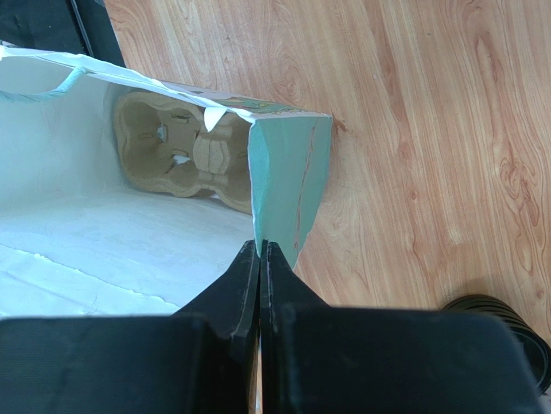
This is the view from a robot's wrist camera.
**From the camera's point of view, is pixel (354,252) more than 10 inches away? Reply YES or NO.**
YES

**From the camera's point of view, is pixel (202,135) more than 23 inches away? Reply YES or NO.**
NO

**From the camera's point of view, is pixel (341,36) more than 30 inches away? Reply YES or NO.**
NO

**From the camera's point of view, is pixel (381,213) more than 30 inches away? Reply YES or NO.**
NO

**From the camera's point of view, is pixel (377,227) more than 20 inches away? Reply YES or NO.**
NO

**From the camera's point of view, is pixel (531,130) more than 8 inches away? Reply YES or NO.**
YES

